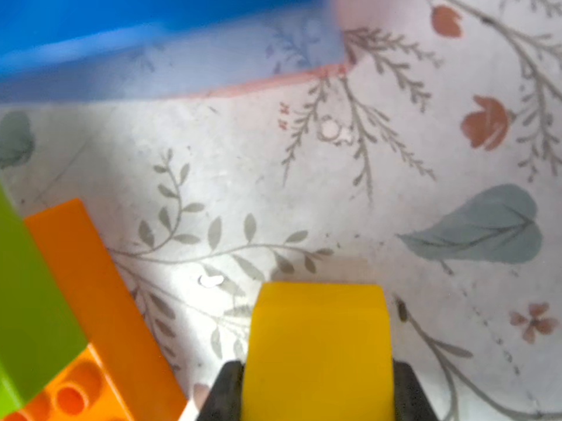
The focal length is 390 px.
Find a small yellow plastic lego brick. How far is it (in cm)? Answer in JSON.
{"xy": [318, 374], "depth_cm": 8.4}
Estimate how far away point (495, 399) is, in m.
0.105
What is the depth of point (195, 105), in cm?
10.1
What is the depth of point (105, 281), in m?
0.104
